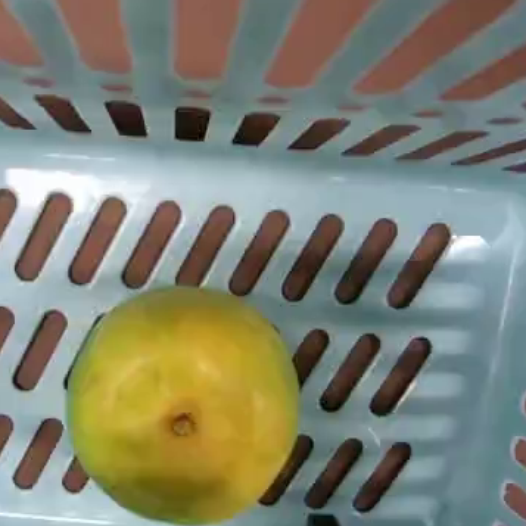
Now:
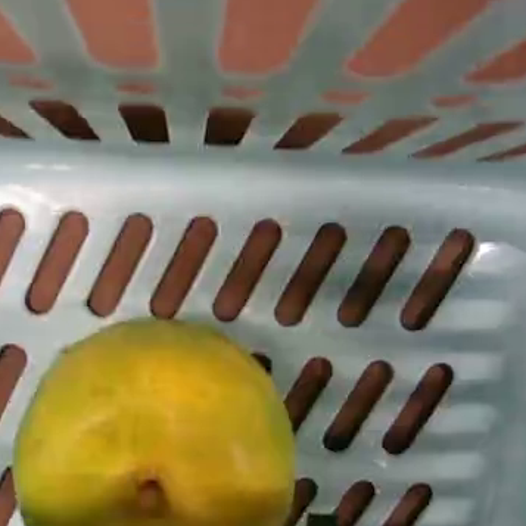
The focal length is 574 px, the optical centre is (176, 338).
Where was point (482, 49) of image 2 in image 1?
[451, 78]
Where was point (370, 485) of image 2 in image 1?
[359, 442]
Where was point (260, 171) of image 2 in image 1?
[273, 168]
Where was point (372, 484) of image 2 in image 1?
[360, 441]
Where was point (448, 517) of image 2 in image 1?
[424, 472]
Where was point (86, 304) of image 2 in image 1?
[120, 277]
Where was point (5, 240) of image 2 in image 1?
[53, 220]
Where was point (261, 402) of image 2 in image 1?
[276, 354]
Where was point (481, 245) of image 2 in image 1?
[455, 237]
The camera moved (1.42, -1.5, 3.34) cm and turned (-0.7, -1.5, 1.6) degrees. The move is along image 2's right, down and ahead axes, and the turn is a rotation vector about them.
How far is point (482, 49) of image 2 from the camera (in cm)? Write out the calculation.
Same point in image 1: (451, 78)
Lens distortion: small
With the camera's turn undone = (451, 78) rotated by (0.7, 1.5, -1.6) degrees = (464, 58)
Disparity in x = 464 - 482 = -18 px
Pixels from centre = 464 - 176 = 288 px
Depth = (focal length * move right - pixels from centre * move ahead) / disparity = (574 * 1.42 - 288 * 3.34) / (-18) = (815.08 - 961.92) / (-18) = -146.84 / (-18) = 8.2 cm
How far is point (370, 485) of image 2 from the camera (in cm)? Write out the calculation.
Same point in image 1: (359, 442)
Lens distortion: small
With the camera's turn undone = (359, 442) rotated by (0.7, 1.5, -1.6) degrees = (378, 430)
Disparity in y = 430 - 485 = -55 px
Pixels from centre = 430 - 338 = 92 px
Depth = (focal length * move down - pixels from centre * move ahead) / disparity = (574 * (-1.5) - 92 * 3.34) / (-55) = (-861 - 307.28) / (-55) = -1168.28 / (-55) = 21.2 cm
